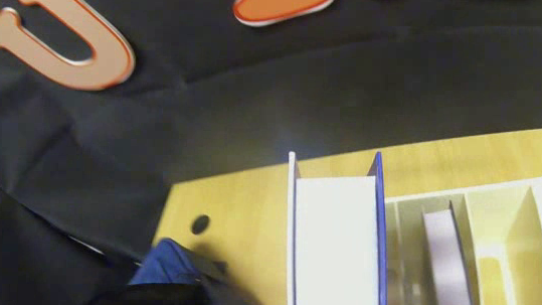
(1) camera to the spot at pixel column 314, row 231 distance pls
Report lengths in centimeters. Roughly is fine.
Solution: About 12 cm
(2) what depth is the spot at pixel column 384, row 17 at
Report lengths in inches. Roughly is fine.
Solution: About 14 in
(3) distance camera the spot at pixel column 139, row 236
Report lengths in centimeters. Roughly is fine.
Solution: About 84 cm
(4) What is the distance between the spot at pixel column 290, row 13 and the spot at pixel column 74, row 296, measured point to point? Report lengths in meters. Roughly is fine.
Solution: About 1.18 m
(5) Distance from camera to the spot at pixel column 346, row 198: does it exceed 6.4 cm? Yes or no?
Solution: Yes
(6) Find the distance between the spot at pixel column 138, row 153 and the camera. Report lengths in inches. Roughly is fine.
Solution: About 28 in
